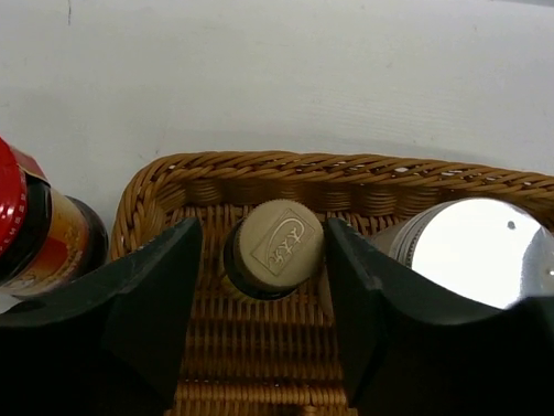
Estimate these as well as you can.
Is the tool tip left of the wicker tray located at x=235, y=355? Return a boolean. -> False
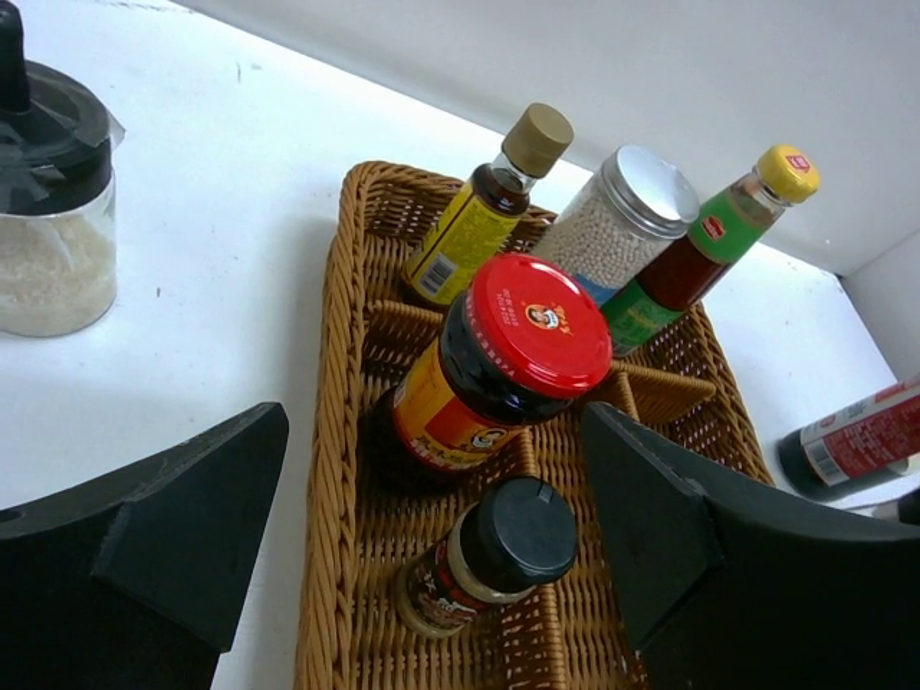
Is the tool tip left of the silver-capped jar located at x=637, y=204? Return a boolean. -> True
